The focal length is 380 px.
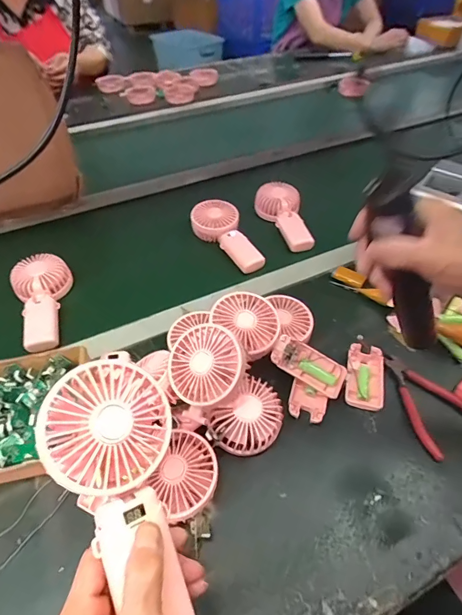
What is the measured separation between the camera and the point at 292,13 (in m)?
1.501

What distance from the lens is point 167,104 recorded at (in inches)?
43.74

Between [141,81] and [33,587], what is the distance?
4.197 ft

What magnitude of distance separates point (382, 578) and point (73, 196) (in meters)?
0.759

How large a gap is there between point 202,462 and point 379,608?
0.207m

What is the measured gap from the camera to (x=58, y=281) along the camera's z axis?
60.6 centimetres

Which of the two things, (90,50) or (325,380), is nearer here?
(325,380)

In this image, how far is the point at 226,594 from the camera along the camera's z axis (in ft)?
1.167

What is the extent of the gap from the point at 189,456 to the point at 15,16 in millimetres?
1415

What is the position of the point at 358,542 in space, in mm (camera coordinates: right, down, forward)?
(129, 239, 385)

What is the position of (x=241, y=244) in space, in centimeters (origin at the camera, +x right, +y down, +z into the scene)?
(1.8, -11.1, 66.9)

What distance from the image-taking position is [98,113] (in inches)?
43.92

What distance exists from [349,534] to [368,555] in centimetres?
2.3

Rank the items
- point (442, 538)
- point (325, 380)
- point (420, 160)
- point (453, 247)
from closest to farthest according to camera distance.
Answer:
point (453, 247)
point (442, 538)
point (325, 380)
point (420, 160)

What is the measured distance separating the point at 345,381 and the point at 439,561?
0.200 metres

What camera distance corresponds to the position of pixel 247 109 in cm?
117.4

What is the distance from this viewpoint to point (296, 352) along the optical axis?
1.552 ft

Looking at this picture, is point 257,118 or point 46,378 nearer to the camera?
point 46,378

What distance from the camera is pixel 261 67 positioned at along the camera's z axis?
49.29 inches

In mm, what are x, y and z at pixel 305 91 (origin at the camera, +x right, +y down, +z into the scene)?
(228, -660, 1159)

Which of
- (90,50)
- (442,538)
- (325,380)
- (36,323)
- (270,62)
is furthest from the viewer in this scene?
(270,62)

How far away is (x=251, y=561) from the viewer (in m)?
0.373

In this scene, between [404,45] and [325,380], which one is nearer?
[325,380]
